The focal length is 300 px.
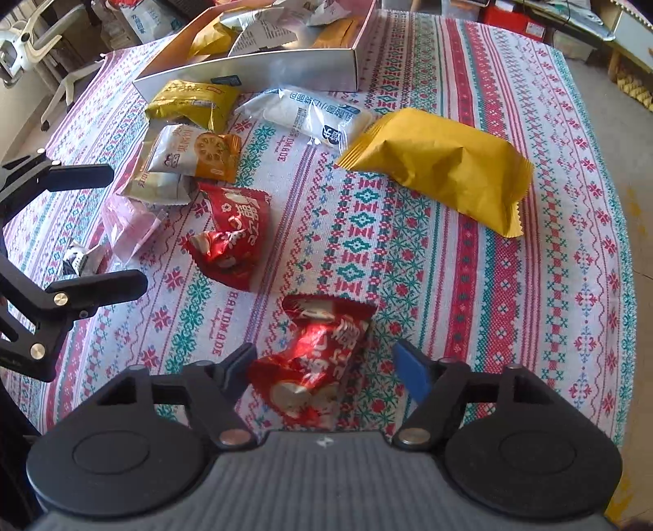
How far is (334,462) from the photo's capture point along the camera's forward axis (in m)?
0.050

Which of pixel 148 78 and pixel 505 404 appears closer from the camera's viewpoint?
pixel 505 404

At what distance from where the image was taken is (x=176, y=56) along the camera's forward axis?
0.284 meters

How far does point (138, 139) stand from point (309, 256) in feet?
0.845

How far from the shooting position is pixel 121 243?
179mm

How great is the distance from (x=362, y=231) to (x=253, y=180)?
9.1 cm

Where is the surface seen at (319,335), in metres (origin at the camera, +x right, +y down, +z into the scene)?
(-0.002, 0.024, 0.126)

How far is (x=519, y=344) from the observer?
5.83 inches

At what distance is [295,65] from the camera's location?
0.213 metres

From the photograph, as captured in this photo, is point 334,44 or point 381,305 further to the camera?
point 334,44

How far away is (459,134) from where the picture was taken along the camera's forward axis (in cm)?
14.8

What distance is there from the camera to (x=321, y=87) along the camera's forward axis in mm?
232

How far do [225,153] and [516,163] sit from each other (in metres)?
0.204

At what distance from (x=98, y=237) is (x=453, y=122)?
309 mm

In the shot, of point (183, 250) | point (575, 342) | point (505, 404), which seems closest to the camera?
point (505, 404)

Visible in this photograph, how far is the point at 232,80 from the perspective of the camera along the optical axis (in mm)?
234

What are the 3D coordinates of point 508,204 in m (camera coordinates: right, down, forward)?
(0.102, -0.041, 0.143)

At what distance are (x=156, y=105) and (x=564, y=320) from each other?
1.158ft

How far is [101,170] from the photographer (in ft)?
0.540

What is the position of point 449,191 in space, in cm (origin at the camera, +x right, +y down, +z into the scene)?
(7.6, -5.2, 16.9)

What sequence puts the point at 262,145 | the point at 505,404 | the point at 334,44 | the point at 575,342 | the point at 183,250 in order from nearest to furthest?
the point at 505,404
the point at 575,342
the point at 183,250
the point at 262,145
the point at 334,44

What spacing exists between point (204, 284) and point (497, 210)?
183 millimetres

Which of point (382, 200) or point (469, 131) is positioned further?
point (382, 200)
